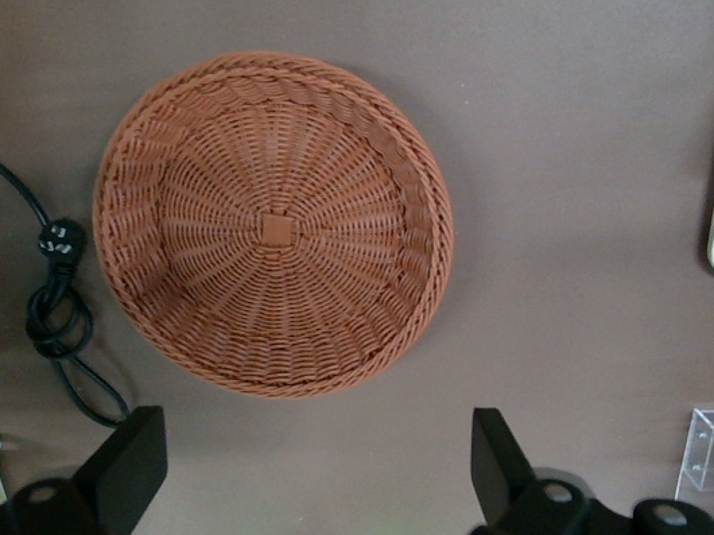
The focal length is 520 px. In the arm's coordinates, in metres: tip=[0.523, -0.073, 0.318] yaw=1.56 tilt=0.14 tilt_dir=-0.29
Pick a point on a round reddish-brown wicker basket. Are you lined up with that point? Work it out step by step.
Round reddish-brown wicker basket: pixel (272, 212)
Going straight down, the gripper lands at: (358, 204)
Error right in the image ≈ -0.075 m
Error up in the image ≈ -0.007 m
Image right, in the arm's axes = (cos(yaw), sin(yaw)) = (cos(1.56), sin(1.56)) = (0.011, 1.000)
Image up, in the arm's axes = (-sin(yaw), cos(yaw)) = (-1.000, 0.011)
Move = error right · image right + error up · image up = -0.075 · (0.011, 1.000) + (-0.007) · (-1.000, 0.011) = (0.006, -0.075) m
New position = tip + move = (0.523, -0.073) + (0.006, -0.075) = (0.529, -0.148) m
Length of the move = √(0.006² + (-0.075)²) = 0.075 m
Lined up (within 0.02 m)? 0.075 ≥ 0.02, so no
